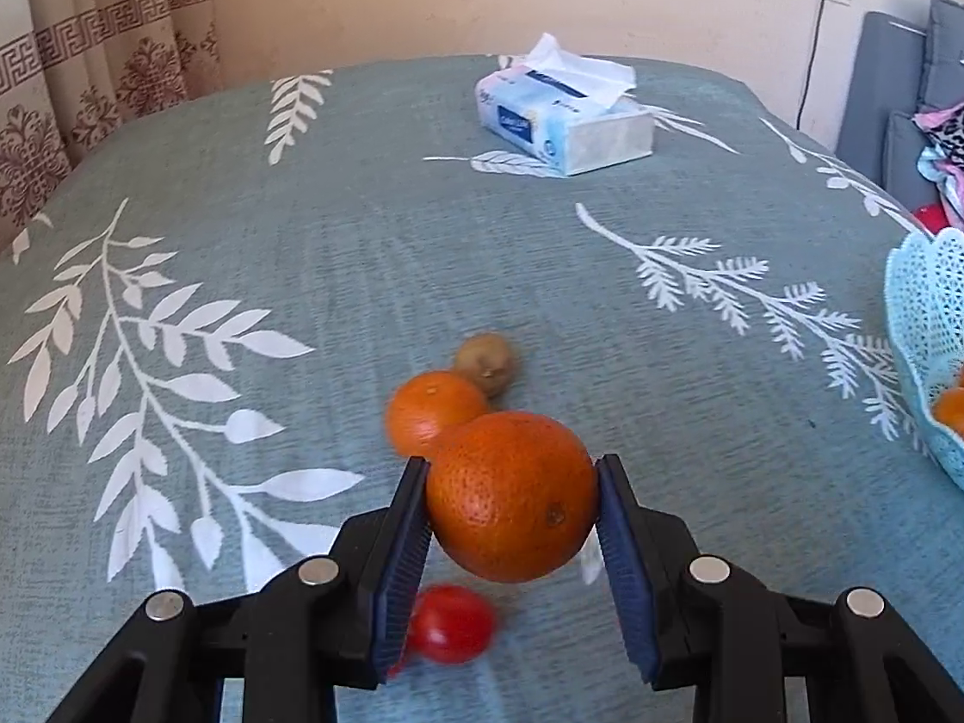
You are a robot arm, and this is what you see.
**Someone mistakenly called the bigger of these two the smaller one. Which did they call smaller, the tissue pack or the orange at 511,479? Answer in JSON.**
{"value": "the tissue pack"}

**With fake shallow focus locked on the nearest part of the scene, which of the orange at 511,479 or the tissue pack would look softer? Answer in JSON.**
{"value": "the tissue pack"}

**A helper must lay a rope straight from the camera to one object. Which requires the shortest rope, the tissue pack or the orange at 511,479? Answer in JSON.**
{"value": "the orange"}

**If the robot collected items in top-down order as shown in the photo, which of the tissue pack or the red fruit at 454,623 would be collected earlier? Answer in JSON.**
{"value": "the tissue pack"}

